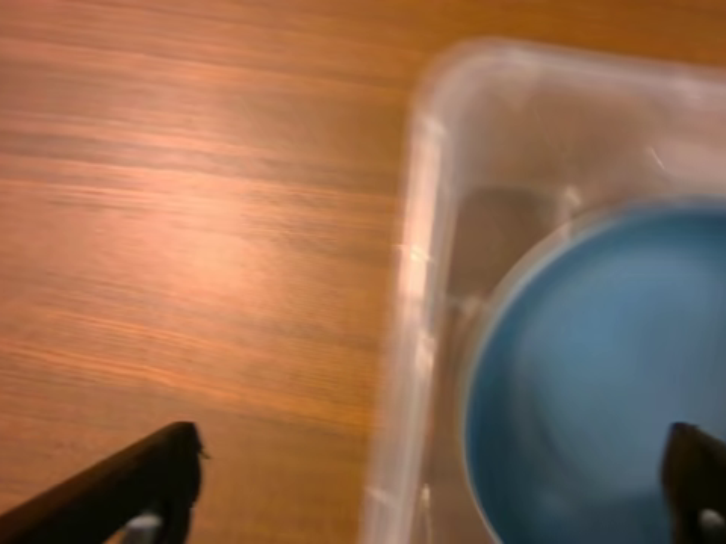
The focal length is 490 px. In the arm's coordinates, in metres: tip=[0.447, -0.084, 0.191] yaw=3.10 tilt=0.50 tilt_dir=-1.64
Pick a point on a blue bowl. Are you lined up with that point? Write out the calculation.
Blue bowl: at (676, 377)
Where the gripper would land: (429, 343)
Gap right in the image ≈ 0.139 m
Gap up in the image ≈ -0.016 m
Image right, in the arm's axes = (cos(yaw), sin(yaw)) = (cos(3.10), sin(3.10)) = (-0.999, 0.042)
Image up, in the arm's axes = (-sin(yaw), cos(yaw)) = (-0.042, -0.999)
Move = gap right × image right + gap up × image up = 0.139 × (-0.999, 0.042) + (-0.016) × (-0.042, -0.999) = (-0.138, 0.022) m
Target = tip + move = (0.447, -0.084) + (-0.138, 0.022) = (0.309, -0.062) m
Distance to move = √((-0.138)² + 0.022²) = 0.140 m
Lined up (within 0.02 m)? 0.140 ≥ 0.02, so no
